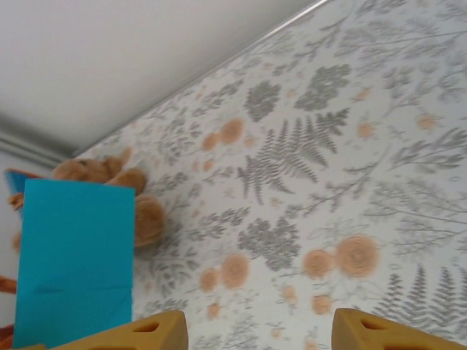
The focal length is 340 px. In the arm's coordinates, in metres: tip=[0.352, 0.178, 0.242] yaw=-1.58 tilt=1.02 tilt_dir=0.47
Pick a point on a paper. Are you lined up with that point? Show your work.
Paper: at (73, 257)
Spot straight below the gripper: (435, 338)
Gap right in the picture ≈ -0.245 m
Gap up in the picture ≈ 0.068 m
Picture right, in the arm's axes = (cos(yaw), sin(yaw)) = (cos(-1.58), sin(-1.58)) = (-0.009, -1.000)
Picture up, in the arm's axes = (-sin(yaw), cos(yaw)) = (1.000, -0.009)
Move = gap right × picture right + gap up × picture up = -0.245 × (-0.009, -1.000) + 0.068 × (1.000, -0.009) = (0.070, 0.244) m
New position = tip + move = (0.352, 0.178) + (0.070, 0.244) = (0.422, 0.422) m
Distance to move = √(0.070² + 0.244²) = 0.254 m
Lined up (within 0.02 m)? 0.254 ≥ 0.02, so no
